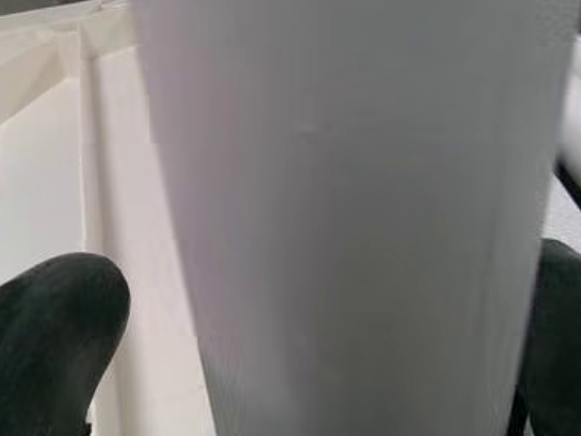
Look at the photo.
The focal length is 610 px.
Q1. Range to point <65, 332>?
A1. 7.4 cm

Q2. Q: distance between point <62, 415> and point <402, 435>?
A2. 3.9 cm

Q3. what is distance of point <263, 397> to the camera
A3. 6.2 cm

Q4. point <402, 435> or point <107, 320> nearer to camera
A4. Point <402, 435>

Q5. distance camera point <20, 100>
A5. 37.3 cm

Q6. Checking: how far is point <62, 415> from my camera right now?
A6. 7.0 cm

